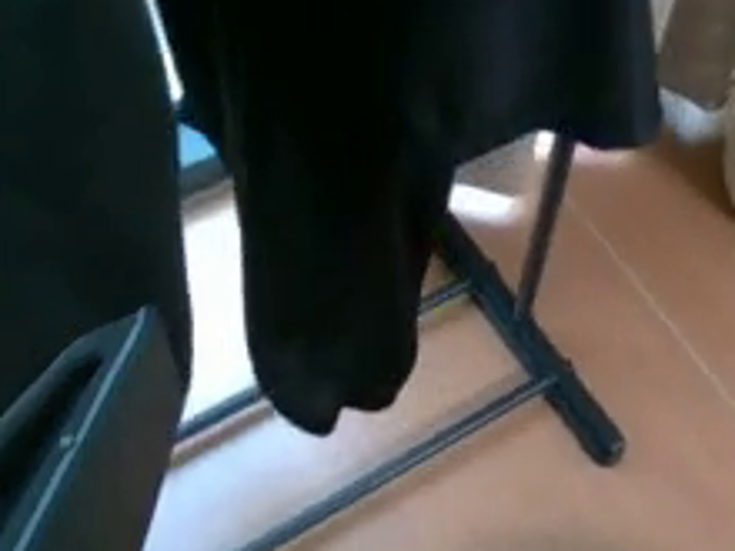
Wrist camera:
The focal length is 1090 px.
The camera sees point (616,539) at a depth of 1.18 m.
Along the camera's viewing axis, point (225,382) is 1.29 m out.
Going straight from point (415,509) to point (576,549) covers 0.19 m.
The photo places point (415,509) at a depth of 1.21 m.
In this image, the depth of point (593,322) is roughly 1.34 m.
Point (576,549) is at a depth of 1.18 m.
